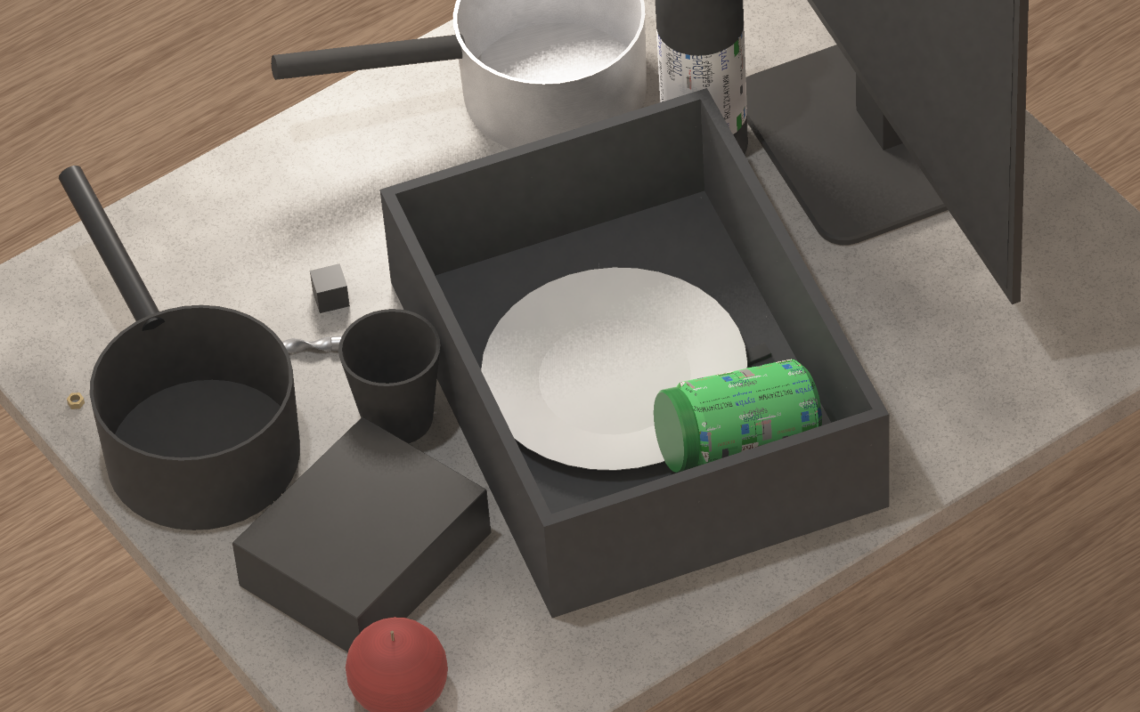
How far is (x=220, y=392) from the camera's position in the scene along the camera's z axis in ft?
13.846

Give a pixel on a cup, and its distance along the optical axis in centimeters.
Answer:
(393, 370), 419.5 centimeters

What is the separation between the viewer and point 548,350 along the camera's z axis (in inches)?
166.47

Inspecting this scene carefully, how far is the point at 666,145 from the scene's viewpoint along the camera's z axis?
4.284 m

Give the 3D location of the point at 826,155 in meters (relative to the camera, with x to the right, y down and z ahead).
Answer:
(0.227, -0.177, 4.356)

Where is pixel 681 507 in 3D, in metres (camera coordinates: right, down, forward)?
(0.091, 0.123, 4.005)

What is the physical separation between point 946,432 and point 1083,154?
1167 millimetres

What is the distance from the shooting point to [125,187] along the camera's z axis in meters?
5.304

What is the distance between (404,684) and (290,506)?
0.695ft

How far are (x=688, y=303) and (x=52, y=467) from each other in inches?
40.91

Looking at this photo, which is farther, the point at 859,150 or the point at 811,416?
the point at 859,150

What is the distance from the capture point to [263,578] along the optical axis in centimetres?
404.8

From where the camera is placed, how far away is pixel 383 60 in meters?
4.333

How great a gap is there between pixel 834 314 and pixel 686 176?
0.625ft

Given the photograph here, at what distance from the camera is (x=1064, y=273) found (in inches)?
167.89

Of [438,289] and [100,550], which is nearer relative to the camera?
[438,289]

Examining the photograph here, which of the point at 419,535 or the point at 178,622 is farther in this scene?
the point at 178,622

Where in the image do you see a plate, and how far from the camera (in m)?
[604, 362], 4.216 m

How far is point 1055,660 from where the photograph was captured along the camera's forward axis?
4.827 m
